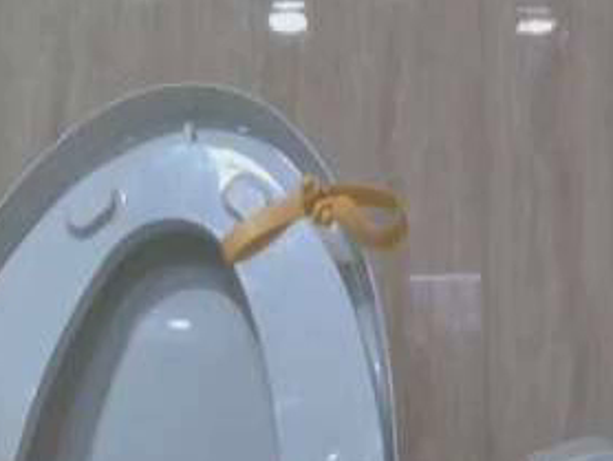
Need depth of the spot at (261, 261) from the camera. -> 61.0 centimeters, roughly.
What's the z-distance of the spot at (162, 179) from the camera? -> Roughly 66.5 centimeters from the viewpoint.
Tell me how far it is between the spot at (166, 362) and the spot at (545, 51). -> My estimate is 58.1 centimeters.
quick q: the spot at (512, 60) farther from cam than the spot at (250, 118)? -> yes
